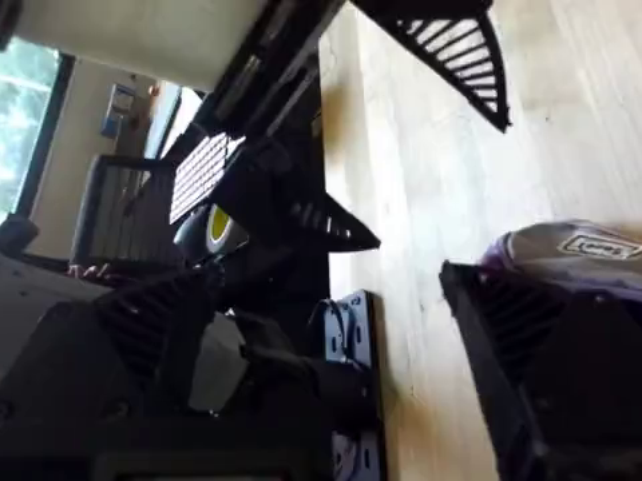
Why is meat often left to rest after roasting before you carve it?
Resting helps the meat hold on to its juices when it is cut.
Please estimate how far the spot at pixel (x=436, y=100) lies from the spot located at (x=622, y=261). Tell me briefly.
~11.4 in
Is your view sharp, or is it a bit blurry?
The view is a bit blurry, with soft edges on many things.
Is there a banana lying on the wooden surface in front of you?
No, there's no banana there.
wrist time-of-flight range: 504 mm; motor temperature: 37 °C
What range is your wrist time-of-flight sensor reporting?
My wrist time-of-flight sensor is reporting 504 mm.
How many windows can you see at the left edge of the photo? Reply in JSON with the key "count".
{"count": 1}
